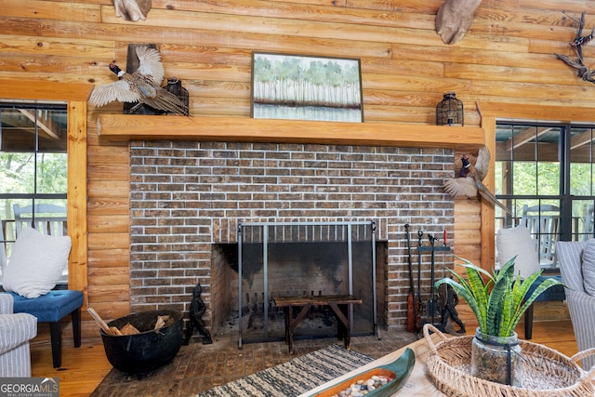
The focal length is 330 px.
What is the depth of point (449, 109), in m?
2.934
